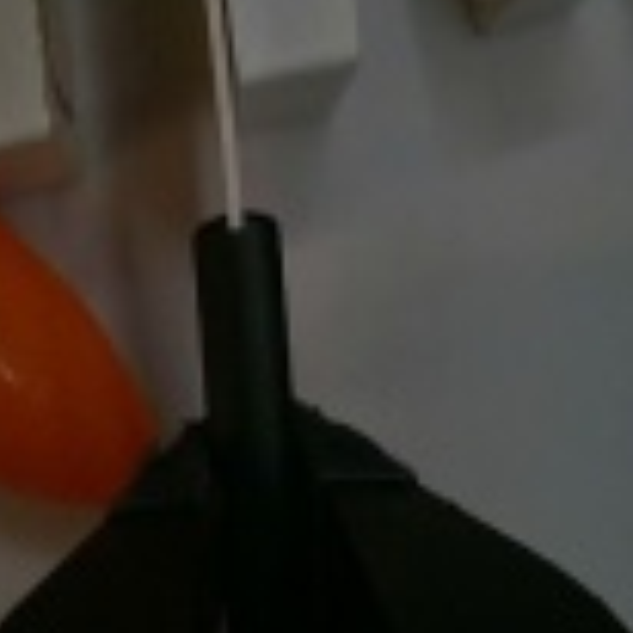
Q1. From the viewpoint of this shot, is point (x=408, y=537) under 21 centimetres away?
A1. Yes.

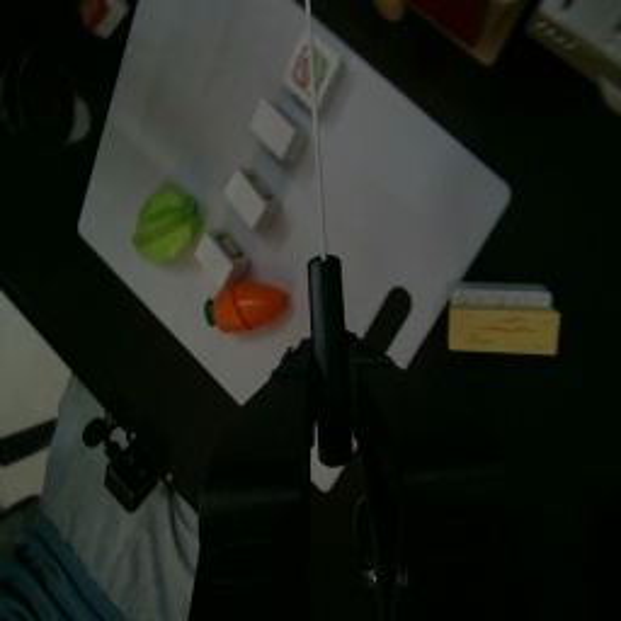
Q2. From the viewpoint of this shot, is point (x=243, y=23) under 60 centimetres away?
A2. Yes.

